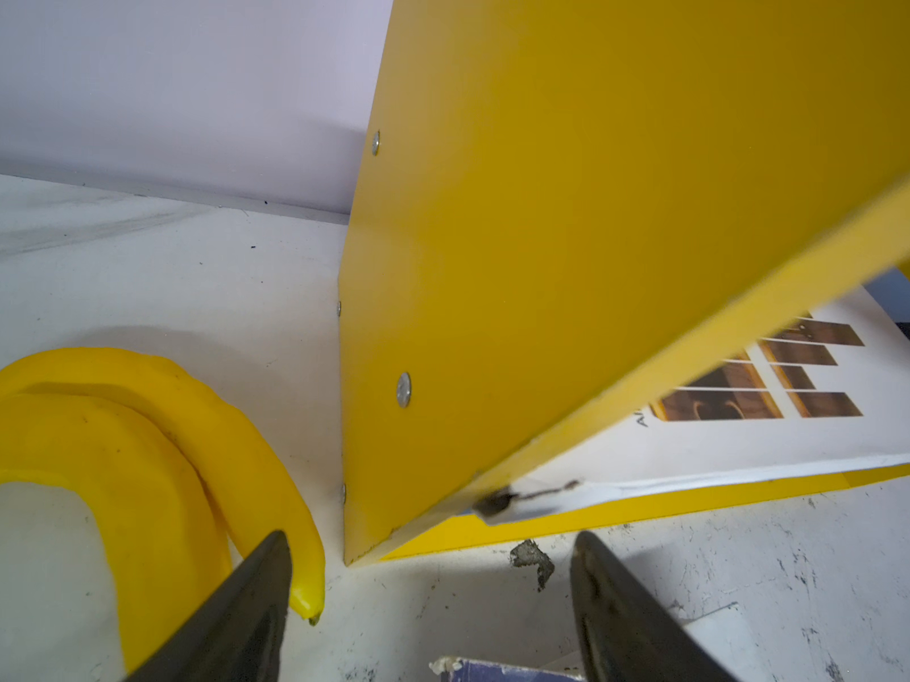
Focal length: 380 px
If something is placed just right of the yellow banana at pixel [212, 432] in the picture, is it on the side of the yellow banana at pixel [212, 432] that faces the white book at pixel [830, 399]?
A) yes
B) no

A

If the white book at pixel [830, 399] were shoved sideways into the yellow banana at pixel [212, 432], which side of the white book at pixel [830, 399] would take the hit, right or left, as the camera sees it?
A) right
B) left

B

